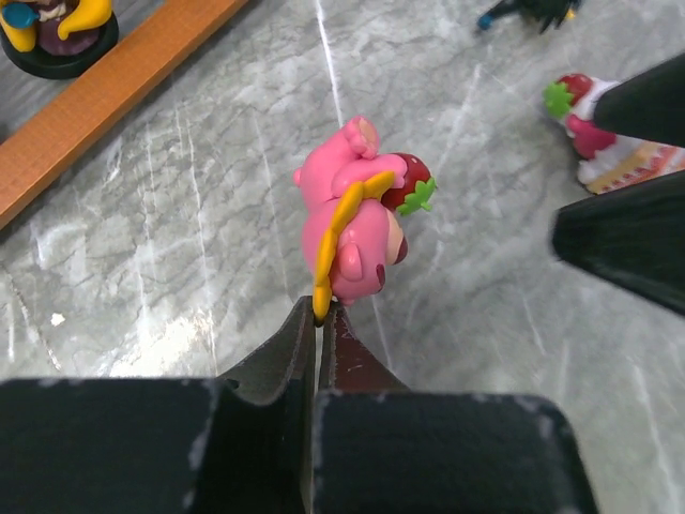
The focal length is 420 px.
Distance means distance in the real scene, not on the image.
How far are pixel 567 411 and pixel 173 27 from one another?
25.7cm

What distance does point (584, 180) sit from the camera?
8.44 inches

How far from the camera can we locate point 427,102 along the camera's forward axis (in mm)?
222

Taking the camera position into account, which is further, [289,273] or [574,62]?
[574,62]

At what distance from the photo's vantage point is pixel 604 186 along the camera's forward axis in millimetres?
209

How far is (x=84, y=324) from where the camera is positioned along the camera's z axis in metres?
0.18

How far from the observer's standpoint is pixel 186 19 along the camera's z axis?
186mm

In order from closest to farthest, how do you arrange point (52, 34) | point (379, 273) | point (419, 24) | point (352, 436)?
point (352, 436), point (379, 273), point (52, 34), point (419, 24)

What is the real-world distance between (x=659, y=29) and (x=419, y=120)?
171 mm

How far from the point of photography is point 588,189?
0.719 ft

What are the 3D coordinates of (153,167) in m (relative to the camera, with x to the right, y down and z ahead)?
(-0.088, -0.043, 0.196)

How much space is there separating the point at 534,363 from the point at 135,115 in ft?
0.75

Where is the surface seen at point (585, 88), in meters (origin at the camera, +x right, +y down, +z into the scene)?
(0.120, -0.084, 0.202)

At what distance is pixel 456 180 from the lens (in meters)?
0.22

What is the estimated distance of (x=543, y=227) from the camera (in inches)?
8.59

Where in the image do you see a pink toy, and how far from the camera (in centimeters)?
(369, 230), 12.6 centimeters

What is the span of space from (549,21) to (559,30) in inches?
1.90

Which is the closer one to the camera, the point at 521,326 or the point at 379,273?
the point at 379,273
